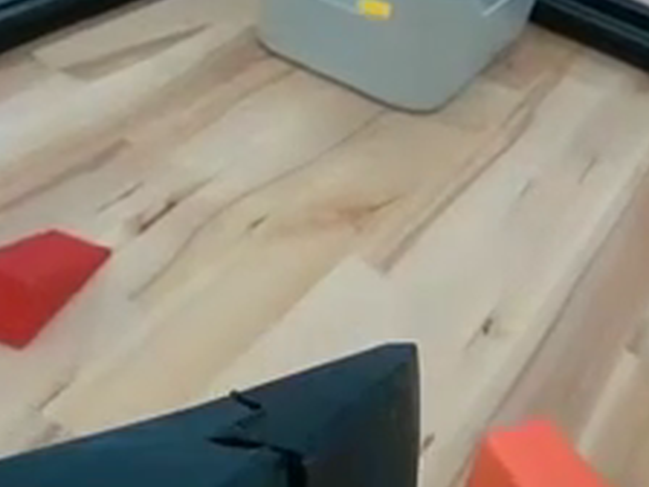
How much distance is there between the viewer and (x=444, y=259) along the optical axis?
17.63 inches

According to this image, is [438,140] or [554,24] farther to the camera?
[554,24]

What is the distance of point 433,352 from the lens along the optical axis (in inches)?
15.70

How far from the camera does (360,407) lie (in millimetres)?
85

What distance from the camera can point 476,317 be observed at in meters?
0.419

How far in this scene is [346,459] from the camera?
77 mm

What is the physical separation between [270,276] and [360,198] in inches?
3.07

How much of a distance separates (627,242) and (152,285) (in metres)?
0.243

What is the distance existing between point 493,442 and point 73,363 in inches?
6.24

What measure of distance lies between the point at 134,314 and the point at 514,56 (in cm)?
34.9

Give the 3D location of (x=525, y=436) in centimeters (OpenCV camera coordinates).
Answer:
(7.3, 6.9, 33.1)

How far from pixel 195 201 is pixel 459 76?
18.5 centimetres

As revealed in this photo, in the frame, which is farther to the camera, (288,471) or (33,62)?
(33,62)

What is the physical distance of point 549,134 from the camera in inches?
21.85

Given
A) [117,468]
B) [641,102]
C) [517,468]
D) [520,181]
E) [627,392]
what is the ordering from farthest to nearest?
1. [641,102]
2. [520,181]
3. [627,392]
4. [517,468]
5. [117,468]

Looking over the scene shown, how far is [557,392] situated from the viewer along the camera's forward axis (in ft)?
1.281

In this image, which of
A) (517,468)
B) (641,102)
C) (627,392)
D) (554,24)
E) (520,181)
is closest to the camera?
(517,468)

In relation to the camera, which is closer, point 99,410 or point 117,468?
point 117,468

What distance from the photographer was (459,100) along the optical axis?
568 millimetres

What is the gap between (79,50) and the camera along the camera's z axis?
540mm

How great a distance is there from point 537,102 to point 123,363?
12.84 inches

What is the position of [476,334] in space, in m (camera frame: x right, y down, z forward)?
(0.068, 0.040, 0.411)

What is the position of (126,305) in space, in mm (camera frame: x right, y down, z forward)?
(-77, 25, 394)
